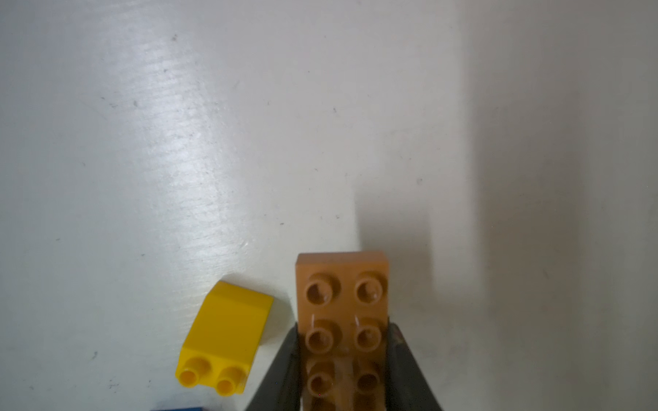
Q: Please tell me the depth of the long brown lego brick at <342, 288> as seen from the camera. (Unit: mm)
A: 86 millimetres.
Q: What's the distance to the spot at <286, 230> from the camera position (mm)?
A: 132 millimetres.
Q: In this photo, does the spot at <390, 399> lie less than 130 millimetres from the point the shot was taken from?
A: Yep.
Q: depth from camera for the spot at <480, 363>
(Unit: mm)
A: 159 millimetres.
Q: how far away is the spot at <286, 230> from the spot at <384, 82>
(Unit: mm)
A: 85 millimetres.
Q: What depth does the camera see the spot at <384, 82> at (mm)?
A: 118 millimetres.
